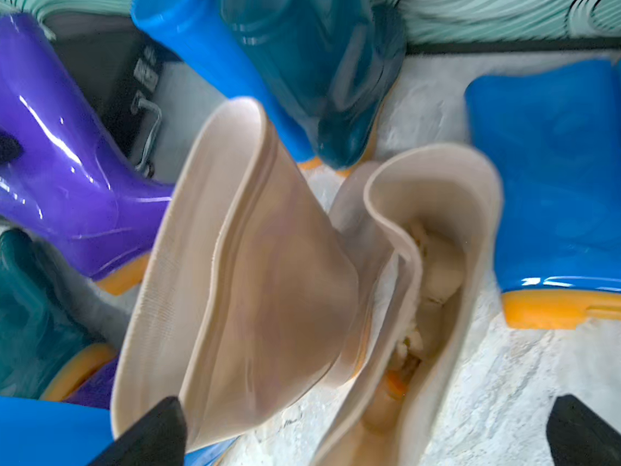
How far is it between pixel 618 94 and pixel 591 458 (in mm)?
461

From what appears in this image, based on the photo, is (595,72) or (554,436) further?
(595,72)

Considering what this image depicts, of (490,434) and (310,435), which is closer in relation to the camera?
(490,434)

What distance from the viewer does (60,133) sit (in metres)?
0.411

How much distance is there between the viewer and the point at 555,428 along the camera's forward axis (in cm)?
8.7

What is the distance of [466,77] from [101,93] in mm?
527

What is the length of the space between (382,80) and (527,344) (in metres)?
0.327

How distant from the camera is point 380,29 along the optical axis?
47.3 cm

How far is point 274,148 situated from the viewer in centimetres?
19.5

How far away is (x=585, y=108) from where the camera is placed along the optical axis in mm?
366

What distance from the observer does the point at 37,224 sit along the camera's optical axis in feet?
1.512

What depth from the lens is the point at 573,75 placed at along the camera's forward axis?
39.3 centimetres

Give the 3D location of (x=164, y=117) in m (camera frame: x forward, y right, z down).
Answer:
(0.597, -0.223, -0.171)

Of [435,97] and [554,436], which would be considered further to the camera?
[435,97]

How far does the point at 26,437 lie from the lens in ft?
0.758

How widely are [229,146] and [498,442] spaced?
13.83 inches

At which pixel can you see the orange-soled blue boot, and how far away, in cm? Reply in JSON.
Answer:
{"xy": [562, 192], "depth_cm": 33.5}

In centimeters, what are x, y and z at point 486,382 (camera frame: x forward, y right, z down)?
(36.0, 18.0, 14.0)
